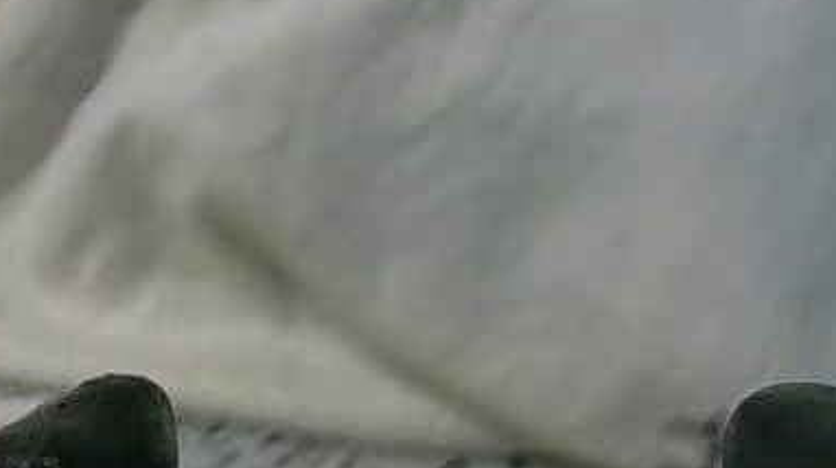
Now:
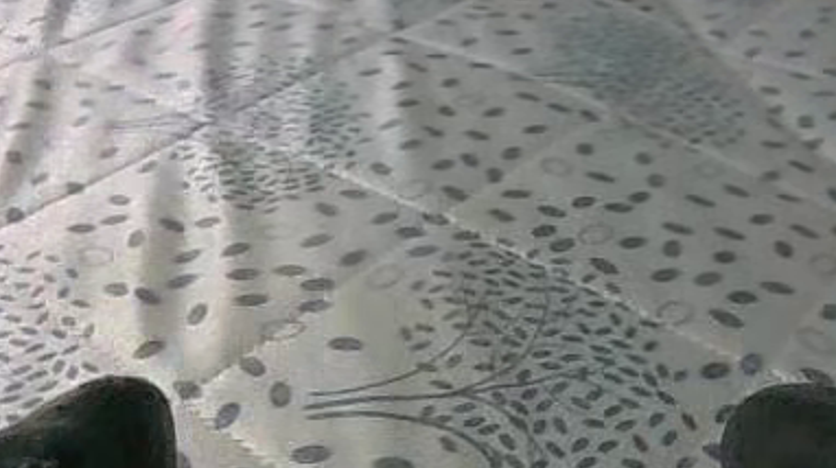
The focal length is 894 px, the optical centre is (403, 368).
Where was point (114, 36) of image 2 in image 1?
out of view
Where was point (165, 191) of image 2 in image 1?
out of view
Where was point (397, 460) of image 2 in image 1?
hidden
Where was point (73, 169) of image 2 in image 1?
out of view
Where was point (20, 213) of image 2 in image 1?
out of view
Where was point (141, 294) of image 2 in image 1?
out of view
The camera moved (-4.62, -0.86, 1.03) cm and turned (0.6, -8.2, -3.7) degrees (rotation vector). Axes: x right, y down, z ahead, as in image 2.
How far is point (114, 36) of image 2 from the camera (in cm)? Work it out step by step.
Match in image 1: out of view, so can't triangulate
Depth ~ 37.6 cm
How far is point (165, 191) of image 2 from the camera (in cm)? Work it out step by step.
Match in image 1: out of view, so can't triangulate
Depth ~ 28.9 cm
